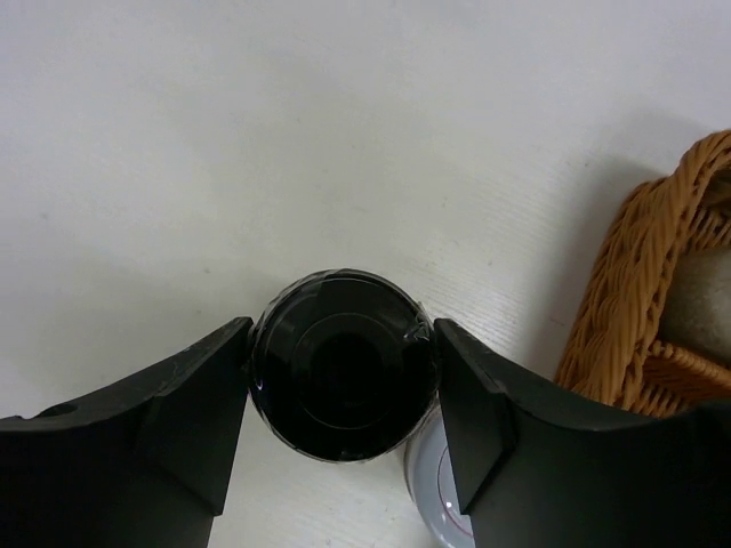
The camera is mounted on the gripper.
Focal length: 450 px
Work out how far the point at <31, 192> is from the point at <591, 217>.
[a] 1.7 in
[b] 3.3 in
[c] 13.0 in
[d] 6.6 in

[c]

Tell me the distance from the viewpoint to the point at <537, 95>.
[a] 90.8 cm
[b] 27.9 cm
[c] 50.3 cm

[b]

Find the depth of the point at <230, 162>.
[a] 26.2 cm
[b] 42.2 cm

[a]

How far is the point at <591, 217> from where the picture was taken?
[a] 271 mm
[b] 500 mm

[a]

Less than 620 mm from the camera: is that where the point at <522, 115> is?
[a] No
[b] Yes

[b]

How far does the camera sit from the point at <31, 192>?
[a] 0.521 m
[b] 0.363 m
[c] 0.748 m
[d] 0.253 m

[d]

